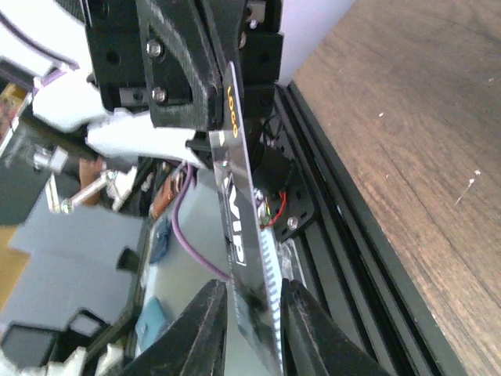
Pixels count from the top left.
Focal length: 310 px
Straight-line range from the fingertips to the credit card at 237,200: 3 cm.
